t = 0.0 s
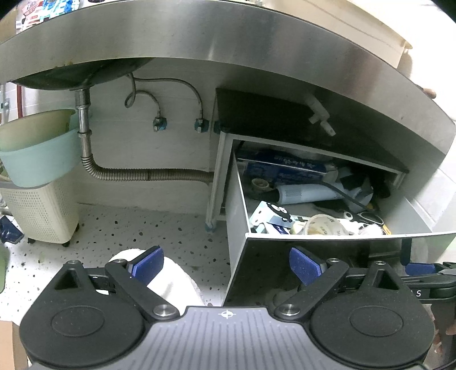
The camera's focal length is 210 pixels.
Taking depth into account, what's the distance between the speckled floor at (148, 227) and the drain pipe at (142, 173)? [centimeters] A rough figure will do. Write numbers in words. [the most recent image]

Thirty-seven centimetres.

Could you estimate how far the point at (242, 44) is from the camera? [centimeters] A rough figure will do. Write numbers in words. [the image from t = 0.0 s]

Seventeen centimetres.

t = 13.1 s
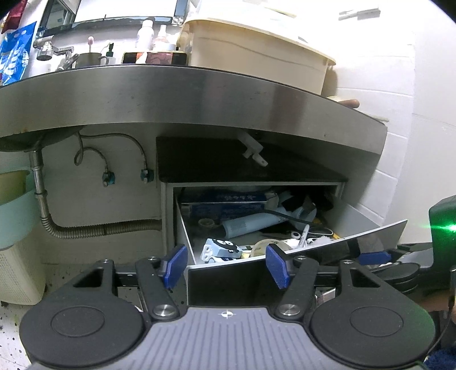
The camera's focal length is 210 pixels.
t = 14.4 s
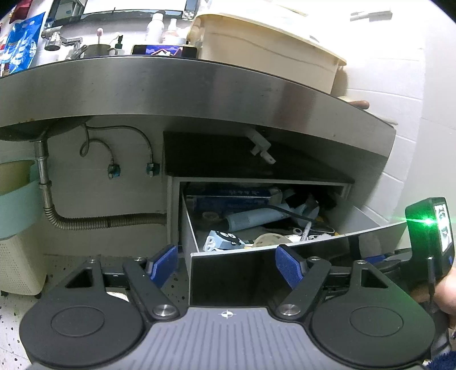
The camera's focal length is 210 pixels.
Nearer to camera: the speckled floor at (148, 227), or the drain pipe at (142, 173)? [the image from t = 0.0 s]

The drain pipe.

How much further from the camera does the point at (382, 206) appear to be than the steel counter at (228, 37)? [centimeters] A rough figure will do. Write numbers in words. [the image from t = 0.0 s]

Twenty-five centimetres.

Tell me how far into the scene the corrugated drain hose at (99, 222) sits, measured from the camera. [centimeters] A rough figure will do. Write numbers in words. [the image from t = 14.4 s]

Fifty-six centimetres.

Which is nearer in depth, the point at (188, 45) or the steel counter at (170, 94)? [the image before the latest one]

The steel counter at (170, 94).

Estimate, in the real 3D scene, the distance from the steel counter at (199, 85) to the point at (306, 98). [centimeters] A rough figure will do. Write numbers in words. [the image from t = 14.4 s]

Sixteen centimetres.

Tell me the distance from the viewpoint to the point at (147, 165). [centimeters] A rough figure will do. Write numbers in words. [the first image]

Eighty-three centimetres.

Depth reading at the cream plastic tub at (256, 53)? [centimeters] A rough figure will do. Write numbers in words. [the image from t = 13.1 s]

Forty-two centimetres.

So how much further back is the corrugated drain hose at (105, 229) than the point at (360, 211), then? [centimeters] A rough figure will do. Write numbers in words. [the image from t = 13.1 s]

Ten centimetres.

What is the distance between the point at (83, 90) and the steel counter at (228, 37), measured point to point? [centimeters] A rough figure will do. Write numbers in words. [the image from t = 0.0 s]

Thirty-nine centimetres.

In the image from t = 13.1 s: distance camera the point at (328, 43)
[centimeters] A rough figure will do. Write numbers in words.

Fifty centimetres.

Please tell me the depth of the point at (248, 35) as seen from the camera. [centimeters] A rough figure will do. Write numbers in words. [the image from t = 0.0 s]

Seventeen centimetres.

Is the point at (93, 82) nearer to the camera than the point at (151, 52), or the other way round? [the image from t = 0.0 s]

The point at (151, 52).

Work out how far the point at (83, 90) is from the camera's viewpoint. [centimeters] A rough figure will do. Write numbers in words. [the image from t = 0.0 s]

Thirty-six centimetres.

